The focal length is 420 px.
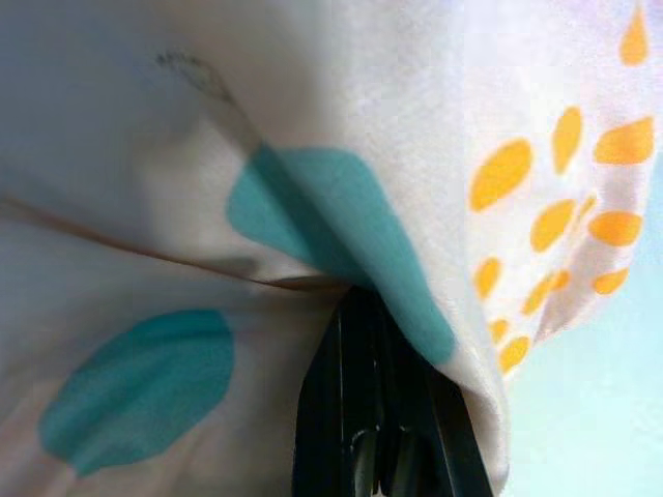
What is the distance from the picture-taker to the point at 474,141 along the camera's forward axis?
0.071 meters

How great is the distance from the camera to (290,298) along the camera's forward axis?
0.091 metres

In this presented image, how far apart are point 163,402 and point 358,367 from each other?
4.0 centimetres

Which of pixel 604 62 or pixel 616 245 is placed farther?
pixel 616 245

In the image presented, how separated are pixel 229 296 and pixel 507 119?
0.204ft

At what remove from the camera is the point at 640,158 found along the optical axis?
0.107m

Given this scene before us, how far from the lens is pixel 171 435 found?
8.2 centimetres

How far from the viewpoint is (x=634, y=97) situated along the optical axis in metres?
0.097

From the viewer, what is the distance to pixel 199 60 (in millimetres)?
59

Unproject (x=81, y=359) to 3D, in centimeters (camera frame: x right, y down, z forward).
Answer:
(-4.5, 2.1, 7.6)

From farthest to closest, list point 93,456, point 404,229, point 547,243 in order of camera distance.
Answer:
1. point 547,243
2. point 93,456
3. point 404,229

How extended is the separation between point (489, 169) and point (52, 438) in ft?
0.305

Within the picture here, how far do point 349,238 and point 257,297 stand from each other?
0.105ft

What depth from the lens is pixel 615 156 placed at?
105 mm

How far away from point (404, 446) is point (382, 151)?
0.044 metres

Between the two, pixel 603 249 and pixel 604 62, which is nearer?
pixel 604 62

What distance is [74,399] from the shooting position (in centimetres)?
7.6

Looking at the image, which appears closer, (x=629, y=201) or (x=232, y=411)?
(x=232, y=411)

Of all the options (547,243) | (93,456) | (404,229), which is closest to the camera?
(404,229)

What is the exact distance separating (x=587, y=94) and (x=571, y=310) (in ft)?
0.245

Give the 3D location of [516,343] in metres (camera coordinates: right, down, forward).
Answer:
(0.056, 0.030, 0.127)

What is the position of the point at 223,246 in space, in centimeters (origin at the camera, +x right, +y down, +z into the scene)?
(-2.0, 0.0, 7.7)

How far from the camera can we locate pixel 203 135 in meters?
0.065
